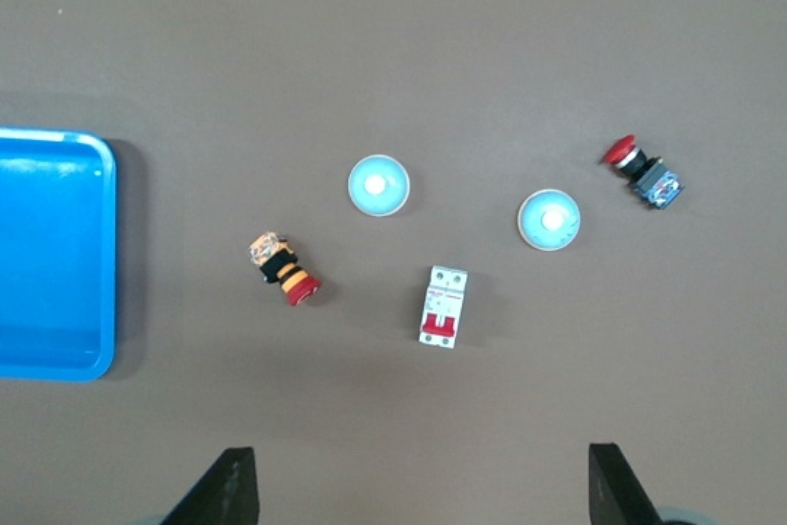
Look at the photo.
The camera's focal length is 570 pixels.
Q: Distance between end-effector fingertips and the white circuit breaker at pixel (448, 283) in centimetres? A rough figure will do.
A: Roughly 40 cm.
Q: Tell me whether the light blue dome bell at pixel (379, 183) is left or right of the end effector.
A: Left.
Q: Estimate how much forward motion is left before the fingertips draw even with the light blue dome bell at pixel (379, 183). Use centimetres. A rough figure will do.
A: Roughly 41 cm.
